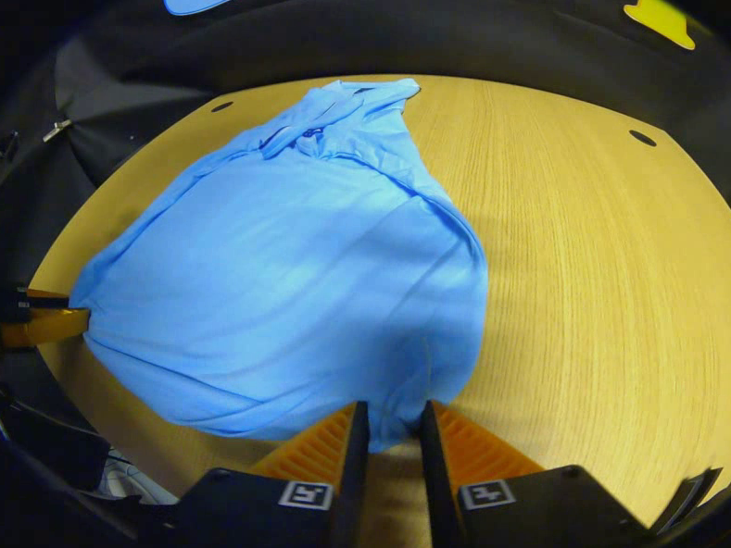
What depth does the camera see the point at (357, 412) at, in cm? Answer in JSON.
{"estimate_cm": 12.5}
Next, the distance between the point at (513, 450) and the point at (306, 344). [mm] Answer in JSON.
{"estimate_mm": 123}
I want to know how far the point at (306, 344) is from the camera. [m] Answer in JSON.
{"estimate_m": 0.162}
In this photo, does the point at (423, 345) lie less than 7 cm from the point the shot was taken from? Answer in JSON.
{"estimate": false}
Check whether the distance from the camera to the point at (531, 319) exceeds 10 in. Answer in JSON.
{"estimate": false}
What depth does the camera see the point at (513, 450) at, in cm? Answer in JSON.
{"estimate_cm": 8.3}
